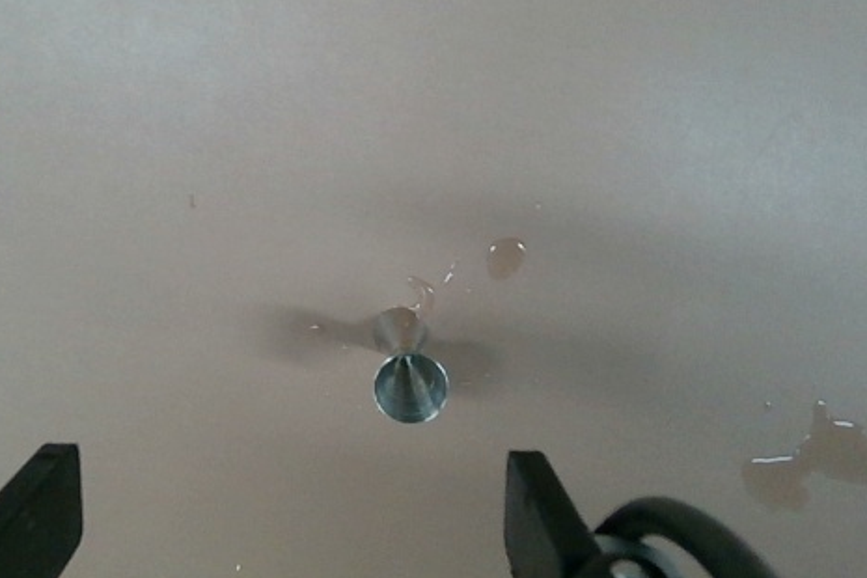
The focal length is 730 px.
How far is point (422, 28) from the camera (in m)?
0.543
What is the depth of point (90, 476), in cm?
59.6
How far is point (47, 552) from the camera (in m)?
0.137
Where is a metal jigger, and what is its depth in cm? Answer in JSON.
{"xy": [411, 381], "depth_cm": 47.6}
